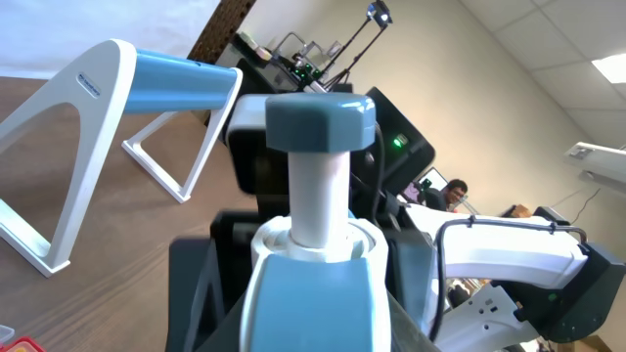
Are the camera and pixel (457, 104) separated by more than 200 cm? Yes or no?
Yes.

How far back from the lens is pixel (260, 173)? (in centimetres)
Roughly 16.6 cm.

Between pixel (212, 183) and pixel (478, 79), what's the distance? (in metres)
Approximately 4.830 m.

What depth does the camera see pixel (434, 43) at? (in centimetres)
It's roughly 445.9 cm from the lens.

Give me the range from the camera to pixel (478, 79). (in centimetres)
The depth is 452.5 cm.

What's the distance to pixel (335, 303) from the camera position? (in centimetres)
6.1 cm from the camera.

